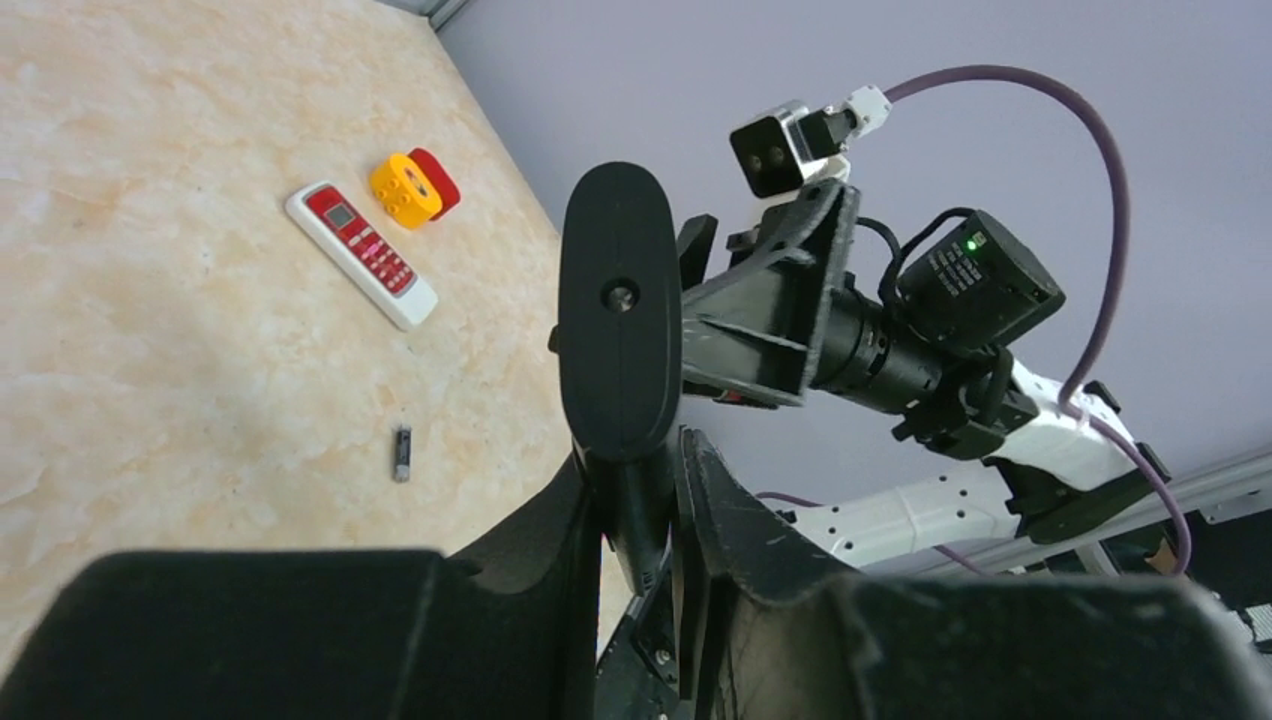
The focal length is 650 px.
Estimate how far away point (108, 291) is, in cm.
35.5
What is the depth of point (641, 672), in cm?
57.2
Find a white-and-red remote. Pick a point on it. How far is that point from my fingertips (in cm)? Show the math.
Where the fingertips would meet: at (646, 444), depth ~ 14.9 cm
White-and-red remote: at (356, 246), depth ~ 51.0 cm
Forward = object depth - fingertip depth = 51.0 - 14.9 = 36.1 cm
Right of the fingertips ~ -23.0 cm
Down from the fingertips ~ -10.9 cm
Straight-line distance = sqrt(forward**2 + right**2 + down**2) = sqrt(36.1**2 + (-23.0)**2 + (-10.9)**2) = 44.2 cm
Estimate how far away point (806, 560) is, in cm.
7.8
